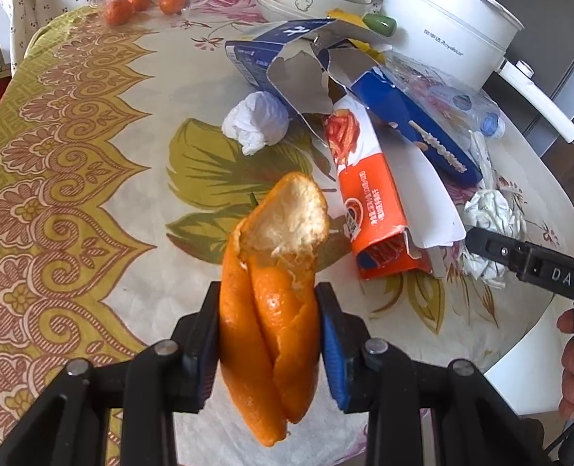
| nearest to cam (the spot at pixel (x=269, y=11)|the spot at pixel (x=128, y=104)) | The spot at pixel (x=128, y=104). |
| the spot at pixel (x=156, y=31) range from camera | 0.28 m. |
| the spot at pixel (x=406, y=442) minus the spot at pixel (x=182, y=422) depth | -0.07 m. |
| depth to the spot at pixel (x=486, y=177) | 0.23 m. |
